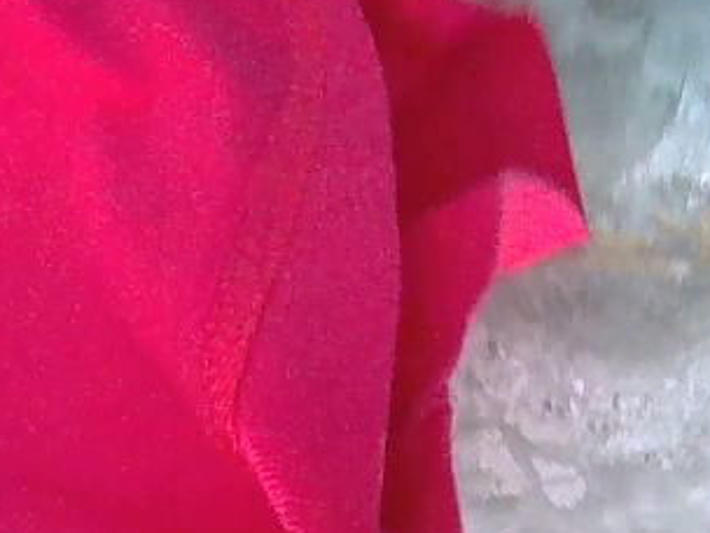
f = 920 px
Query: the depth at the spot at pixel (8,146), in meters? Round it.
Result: 0.25 m.
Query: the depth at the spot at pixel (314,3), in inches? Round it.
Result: 10 in.
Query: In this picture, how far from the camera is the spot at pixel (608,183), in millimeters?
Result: 256 mm.
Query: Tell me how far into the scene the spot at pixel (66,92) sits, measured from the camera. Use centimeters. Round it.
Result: 25 cm.
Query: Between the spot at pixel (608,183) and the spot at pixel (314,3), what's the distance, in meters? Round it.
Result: 0.10 m.
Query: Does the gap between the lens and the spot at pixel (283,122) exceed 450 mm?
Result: No.
